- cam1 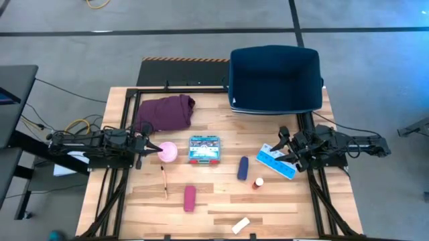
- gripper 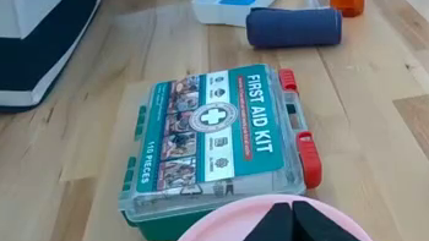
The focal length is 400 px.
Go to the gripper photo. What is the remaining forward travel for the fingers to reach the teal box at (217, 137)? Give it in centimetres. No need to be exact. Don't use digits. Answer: Eighteen centimetres
